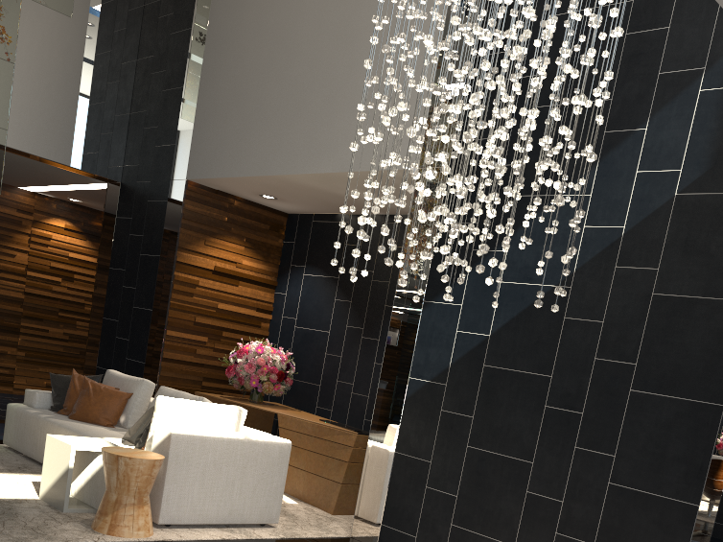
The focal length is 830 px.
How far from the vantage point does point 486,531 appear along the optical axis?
5.28 metres

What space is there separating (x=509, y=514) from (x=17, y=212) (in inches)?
359

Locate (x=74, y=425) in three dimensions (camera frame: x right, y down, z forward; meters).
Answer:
(-2.33, 1.22, 6.66)

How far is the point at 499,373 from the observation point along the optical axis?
551cm

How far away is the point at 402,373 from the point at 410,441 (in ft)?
1.70

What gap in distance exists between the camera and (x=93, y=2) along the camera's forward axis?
9.64 metres

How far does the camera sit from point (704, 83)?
4.98m

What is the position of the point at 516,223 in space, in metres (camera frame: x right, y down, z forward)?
(1.02, -0.29, 5.70)

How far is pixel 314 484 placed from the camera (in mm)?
7283

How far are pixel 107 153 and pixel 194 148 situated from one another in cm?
144

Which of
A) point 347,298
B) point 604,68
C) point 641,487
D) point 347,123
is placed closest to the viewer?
point 641,487

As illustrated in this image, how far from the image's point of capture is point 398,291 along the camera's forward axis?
636 cm

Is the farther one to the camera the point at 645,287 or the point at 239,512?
the point at 239,512

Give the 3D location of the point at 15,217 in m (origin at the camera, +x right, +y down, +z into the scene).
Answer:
(-4.70, -0.68, 11.96)

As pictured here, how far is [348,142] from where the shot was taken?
280 inches

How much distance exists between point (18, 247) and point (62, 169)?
9.07ft

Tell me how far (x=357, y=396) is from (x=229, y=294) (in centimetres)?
190

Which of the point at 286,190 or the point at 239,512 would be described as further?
the point at 286,190

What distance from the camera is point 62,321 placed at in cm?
1235

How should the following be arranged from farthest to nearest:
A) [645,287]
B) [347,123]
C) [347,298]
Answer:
[347,298] > [347,123] > [645,287]

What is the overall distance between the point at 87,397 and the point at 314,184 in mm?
2724

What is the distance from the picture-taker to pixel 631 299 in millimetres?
4954

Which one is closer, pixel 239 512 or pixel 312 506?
pixel 239 512
